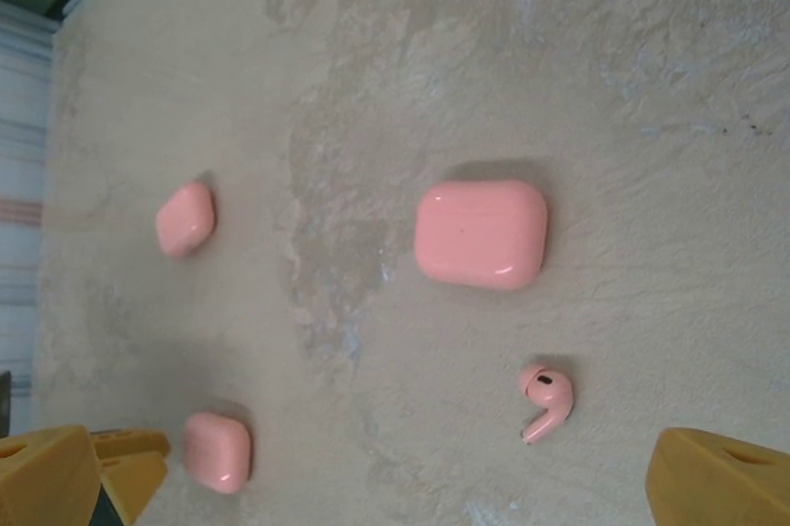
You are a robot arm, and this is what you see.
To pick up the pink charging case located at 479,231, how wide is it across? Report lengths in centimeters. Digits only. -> 5.7
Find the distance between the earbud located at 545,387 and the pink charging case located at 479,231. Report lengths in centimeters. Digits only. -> 6.5
